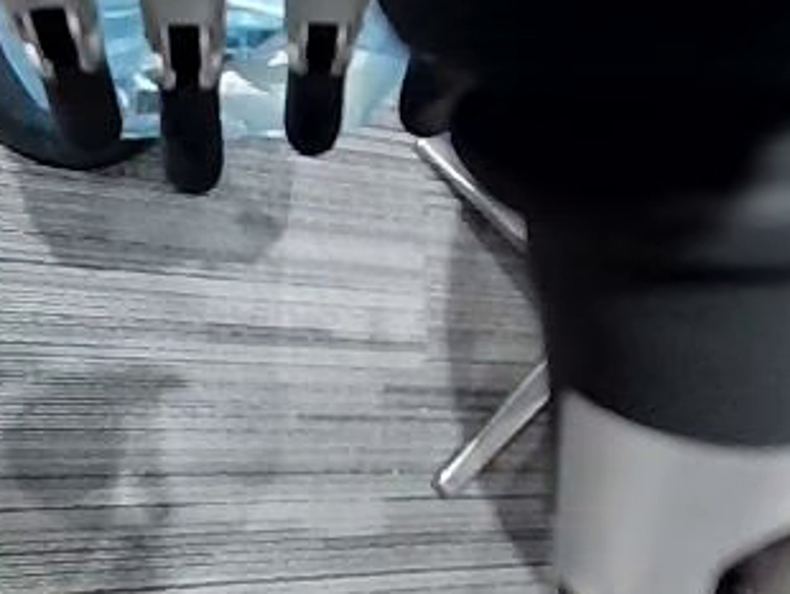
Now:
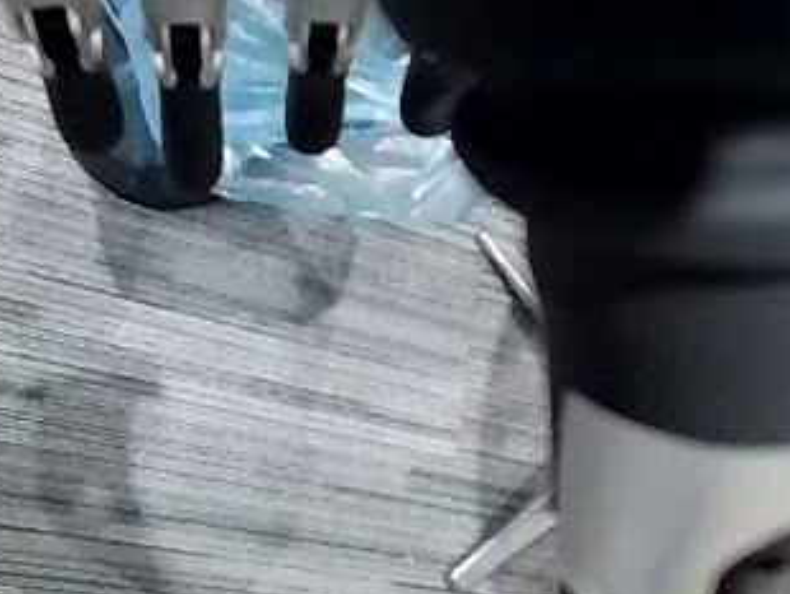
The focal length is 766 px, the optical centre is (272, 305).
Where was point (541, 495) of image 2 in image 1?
[517, 391]
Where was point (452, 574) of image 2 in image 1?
[439, 481]
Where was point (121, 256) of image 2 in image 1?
[52, 223]
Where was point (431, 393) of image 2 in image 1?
[393, 309]
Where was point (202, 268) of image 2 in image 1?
[139, 223]
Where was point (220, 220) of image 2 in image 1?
[148, 171]
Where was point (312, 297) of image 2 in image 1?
[256, 233]
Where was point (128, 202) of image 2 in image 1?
[50, 167]
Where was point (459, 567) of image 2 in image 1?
[446, 472]
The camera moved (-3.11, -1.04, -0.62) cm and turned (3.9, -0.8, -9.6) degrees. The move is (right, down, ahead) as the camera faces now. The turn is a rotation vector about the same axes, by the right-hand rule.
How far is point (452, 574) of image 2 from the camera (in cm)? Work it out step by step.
In image 1: (439, 481)
Lens distortion: small
Without the rotation = (439, 481) rotated by (-3.9, 0.8, 9.6) degrees = (417, 564)
Parallax in x = 417 - 452 = -35 px
Pixels from centre = 417 - 272 = 145 px
Depth = (focal length * move right - pixels from centre * move ahead) / parallax = (766 * (-3.11) - 145 * (-0.62)) / (-35) = (-2382.26 - (-89.9)) / (-35) = -2292.36 / (-35) = 65.5 cm
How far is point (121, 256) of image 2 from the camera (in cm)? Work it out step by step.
In image 1: (52, 223)
Lens distortion: small
Without the rotation = (52, 223) rotated by (-3.9, 0.8, 9.6) degrees = (77, 241)
Parallax in x = 77 - 121 = -44 px
Pixels from centre = 77 - 272 = -195 px
Depth = (focal length * move right - pixels from centre * move ahead) / parallax = (766 * (-3.11) - (-195) * (-0.62)) / (-44) = (-2382.26 - 120.9) / (-44) = -2503.16 / (-44) = 56.9 cm
